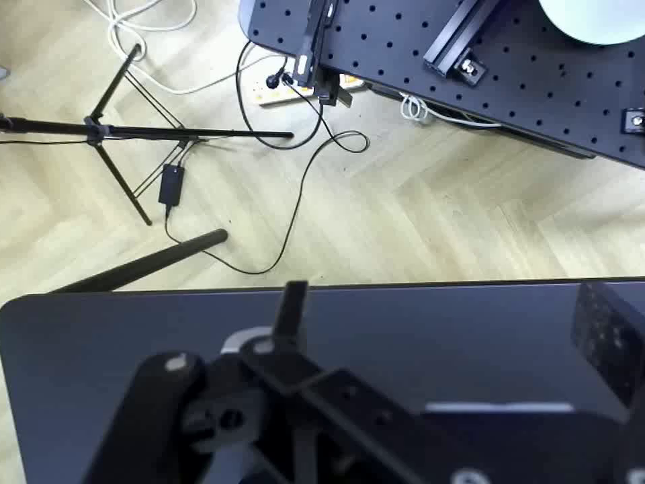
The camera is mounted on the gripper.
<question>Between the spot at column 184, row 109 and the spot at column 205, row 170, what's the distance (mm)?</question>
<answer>That's roughly 179 mm.</answer>
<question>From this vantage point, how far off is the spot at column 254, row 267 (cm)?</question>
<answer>The spot at column 254, row 267 sits about 148.1 cm away.</answer>
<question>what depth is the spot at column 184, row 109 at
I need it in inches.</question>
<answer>The depth is 56.6 in.</answer>
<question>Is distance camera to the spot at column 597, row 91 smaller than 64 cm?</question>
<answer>yes</answer>
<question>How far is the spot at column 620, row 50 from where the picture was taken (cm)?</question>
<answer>That's 47.8 cm.</answer>
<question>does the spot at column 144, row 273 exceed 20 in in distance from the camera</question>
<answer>yes</answer>
